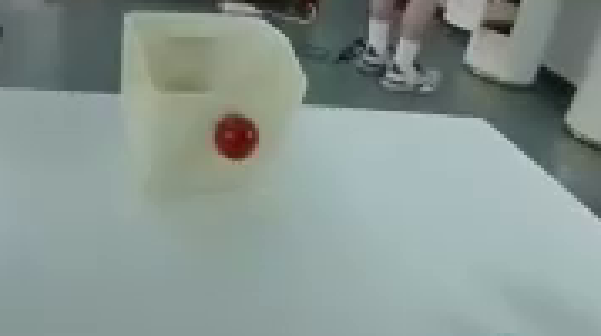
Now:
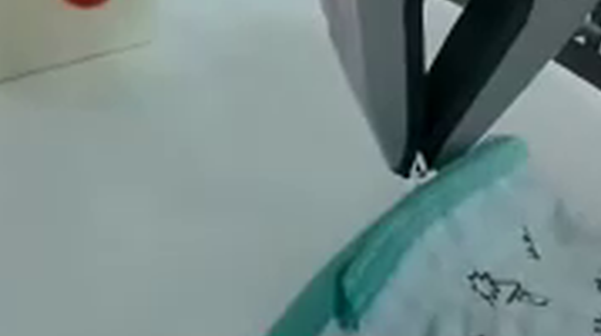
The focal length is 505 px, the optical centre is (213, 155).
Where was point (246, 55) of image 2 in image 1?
[350, 212]
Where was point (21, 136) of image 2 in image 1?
[168, 246]
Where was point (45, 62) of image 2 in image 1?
[201, 188]
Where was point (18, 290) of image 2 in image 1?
out of view
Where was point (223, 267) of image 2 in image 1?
out of view
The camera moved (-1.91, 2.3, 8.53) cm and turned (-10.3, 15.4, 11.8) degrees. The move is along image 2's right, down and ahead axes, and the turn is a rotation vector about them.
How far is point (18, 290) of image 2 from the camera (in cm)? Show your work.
Match in image 1: out of view, so can't triangulate
Depth by eye ≈ 15.0 cm
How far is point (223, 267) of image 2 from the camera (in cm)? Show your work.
Match in image 1: out of view, so can't triangulate
Depth by eye ≈ 16.9 cm
